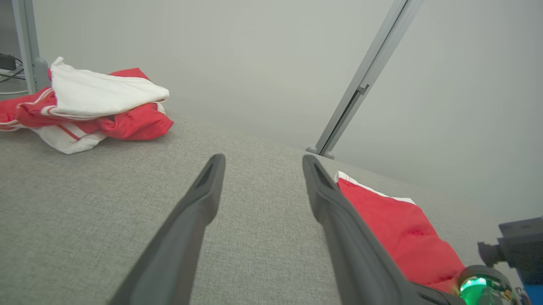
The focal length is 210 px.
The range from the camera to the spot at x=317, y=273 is 0.214 m.
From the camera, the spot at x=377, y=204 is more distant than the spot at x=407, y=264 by 0.069 m.
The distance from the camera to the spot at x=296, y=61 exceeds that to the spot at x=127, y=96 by 0.349 m.
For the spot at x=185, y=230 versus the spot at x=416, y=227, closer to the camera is the spot at x=185, y=230.
